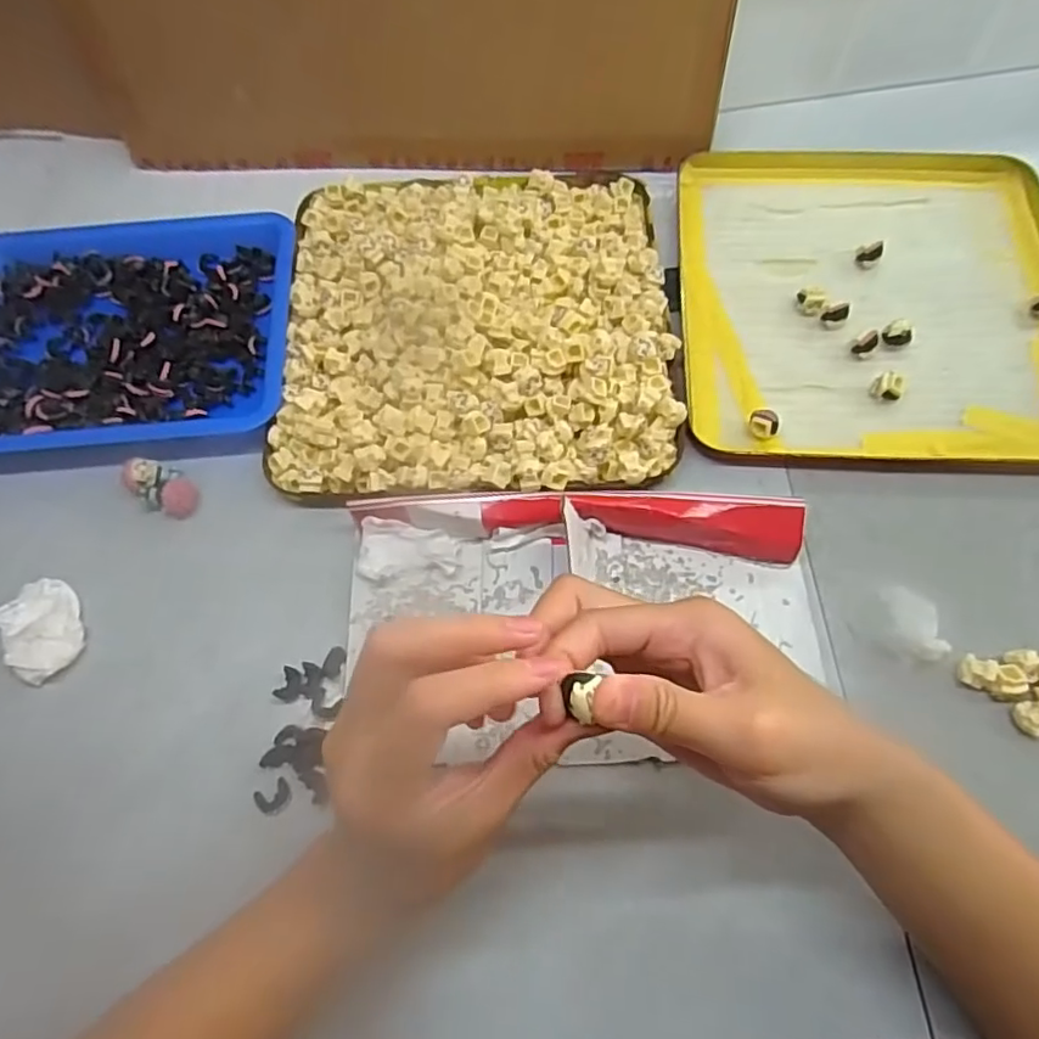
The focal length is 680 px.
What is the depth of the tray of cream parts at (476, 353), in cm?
42.3
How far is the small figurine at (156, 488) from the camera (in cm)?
39.3
